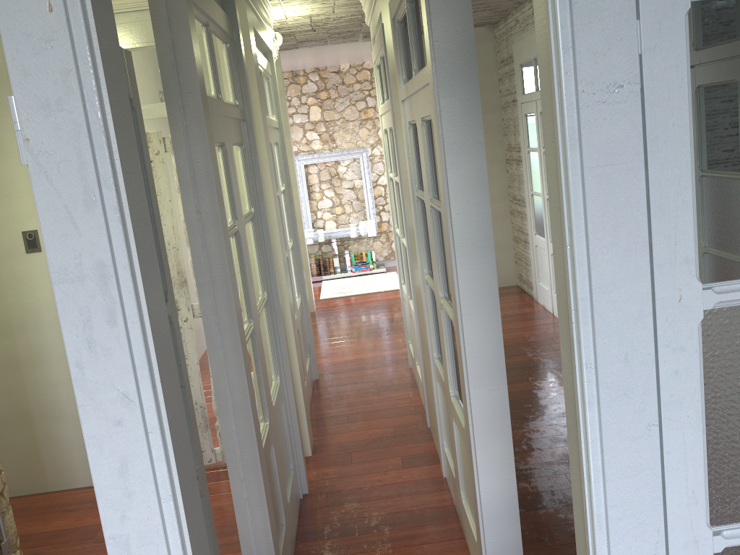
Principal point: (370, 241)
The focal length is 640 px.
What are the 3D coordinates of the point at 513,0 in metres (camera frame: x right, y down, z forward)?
(1.29, -2.18, 5.77)

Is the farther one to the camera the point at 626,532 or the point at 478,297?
the point at 478,297

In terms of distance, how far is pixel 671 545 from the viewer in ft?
3.56

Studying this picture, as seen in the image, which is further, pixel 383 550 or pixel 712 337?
pixel 383 550

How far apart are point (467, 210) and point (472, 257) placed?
164mm

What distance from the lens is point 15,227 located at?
3.74m

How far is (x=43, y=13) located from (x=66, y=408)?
141 inches

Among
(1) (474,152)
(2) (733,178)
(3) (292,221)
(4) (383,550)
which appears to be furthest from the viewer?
(3) (292,221)

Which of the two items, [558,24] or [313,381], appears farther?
[313,381]

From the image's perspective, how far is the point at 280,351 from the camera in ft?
11.3

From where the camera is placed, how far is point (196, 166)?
2.12 m

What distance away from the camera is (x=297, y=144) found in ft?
30.3

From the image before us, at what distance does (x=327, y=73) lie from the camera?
9108mm

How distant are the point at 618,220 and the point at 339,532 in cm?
273

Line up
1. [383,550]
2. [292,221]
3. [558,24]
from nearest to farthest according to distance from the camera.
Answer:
[558,24] < [383,550] < [292,221]

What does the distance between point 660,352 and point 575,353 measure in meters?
0.13

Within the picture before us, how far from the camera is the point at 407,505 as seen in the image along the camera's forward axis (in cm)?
337

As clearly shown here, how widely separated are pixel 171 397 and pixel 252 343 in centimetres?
174

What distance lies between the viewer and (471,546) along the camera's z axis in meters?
2.82

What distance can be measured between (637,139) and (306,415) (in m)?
3.42

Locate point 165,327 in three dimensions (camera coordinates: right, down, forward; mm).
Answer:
(-347, 146, 1083)

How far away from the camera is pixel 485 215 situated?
219 cm

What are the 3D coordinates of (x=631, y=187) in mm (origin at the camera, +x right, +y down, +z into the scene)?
(400, -83, 978)
